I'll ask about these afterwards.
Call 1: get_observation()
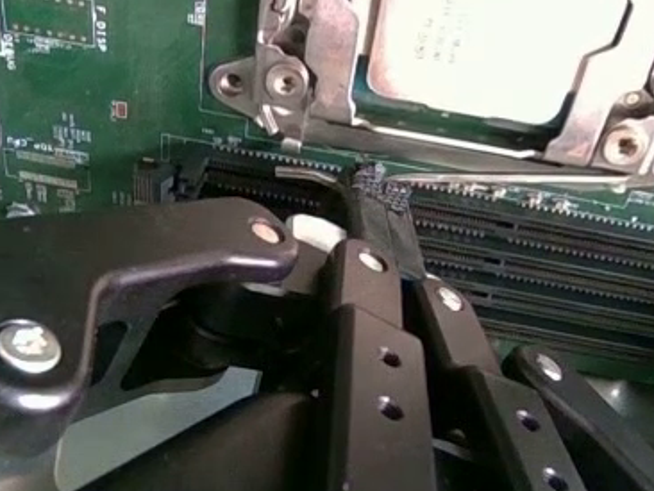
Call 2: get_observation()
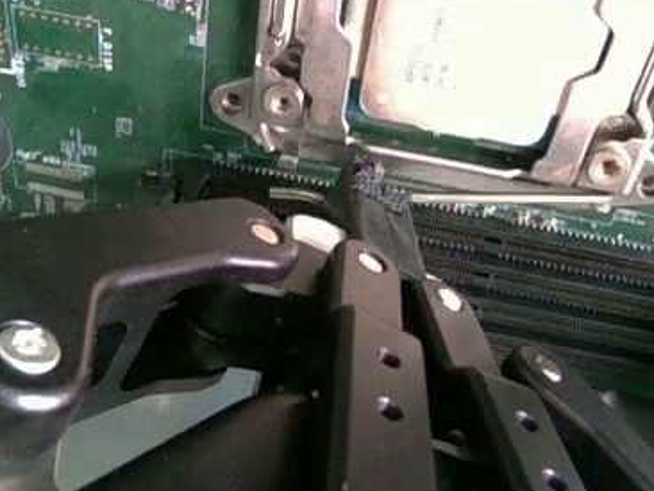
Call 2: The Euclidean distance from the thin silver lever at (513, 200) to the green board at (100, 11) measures 0.10m.
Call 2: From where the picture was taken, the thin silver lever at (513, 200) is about 0.15m away.
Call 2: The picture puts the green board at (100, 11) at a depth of 0.15m.
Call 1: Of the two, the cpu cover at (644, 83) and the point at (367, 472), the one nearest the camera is the point at (367, 472).
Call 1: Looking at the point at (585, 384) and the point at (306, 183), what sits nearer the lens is the point at (585, 384).
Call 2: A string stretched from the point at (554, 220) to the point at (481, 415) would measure 0.08m.
